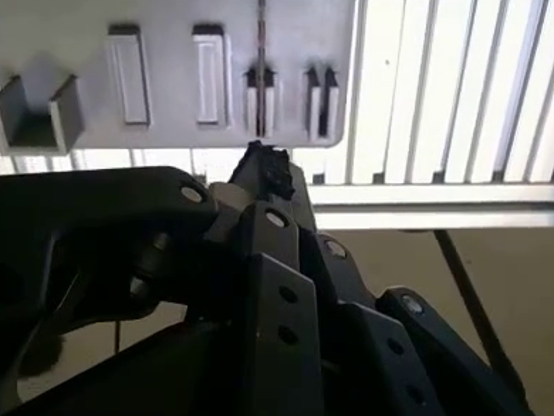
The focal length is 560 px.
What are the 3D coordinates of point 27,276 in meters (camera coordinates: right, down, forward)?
(-0.033, 0.009, 0.072)

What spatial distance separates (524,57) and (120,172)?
30.6cm

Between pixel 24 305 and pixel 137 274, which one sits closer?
pixel 24 305

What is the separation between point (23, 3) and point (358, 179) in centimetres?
22.8

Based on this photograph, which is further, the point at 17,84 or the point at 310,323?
the point at 17,84

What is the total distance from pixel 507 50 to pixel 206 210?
0.28m

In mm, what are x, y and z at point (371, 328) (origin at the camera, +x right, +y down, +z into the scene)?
(16, 20, 94)

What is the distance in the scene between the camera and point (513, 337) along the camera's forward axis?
45.14 inches

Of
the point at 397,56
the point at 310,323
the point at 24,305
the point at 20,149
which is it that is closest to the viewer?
the point at 24,305

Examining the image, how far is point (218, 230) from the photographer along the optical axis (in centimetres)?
11.1

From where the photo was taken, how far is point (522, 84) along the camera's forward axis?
0.35m

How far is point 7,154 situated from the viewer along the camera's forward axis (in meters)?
0.31

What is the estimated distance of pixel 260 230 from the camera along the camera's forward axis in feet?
0.36

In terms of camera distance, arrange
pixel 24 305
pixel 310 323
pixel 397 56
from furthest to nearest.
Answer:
pixel 397 56, pixel 310 323, pixel 24 305

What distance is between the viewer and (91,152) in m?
0.36

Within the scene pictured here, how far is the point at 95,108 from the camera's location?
33.4 centimetres

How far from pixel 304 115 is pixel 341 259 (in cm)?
22.9

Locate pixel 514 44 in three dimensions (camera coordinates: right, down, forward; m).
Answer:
(0.138, -0.095, 0.330)

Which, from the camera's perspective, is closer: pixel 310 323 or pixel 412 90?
pixel 310 323

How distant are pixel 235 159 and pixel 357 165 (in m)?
0.08

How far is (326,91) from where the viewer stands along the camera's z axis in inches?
12.69

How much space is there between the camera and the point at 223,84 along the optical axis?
32.2 centimetres

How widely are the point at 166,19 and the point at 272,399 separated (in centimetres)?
27.8
